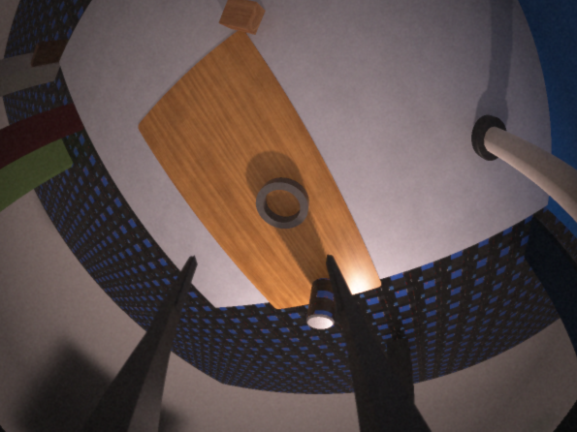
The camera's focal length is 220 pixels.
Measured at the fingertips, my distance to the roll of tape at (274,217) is 13.6 in.
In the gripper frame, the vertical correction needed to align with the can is 13.5 in down.
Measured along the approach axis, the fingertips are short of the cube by 10.7 in.
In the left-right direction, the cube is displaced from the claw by 1.6 in left.
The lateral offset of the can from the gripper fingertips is 4.5 in right.
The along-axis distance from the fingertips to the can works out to 7.9 in.
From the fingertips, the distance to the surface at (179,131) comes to 16.3 in.
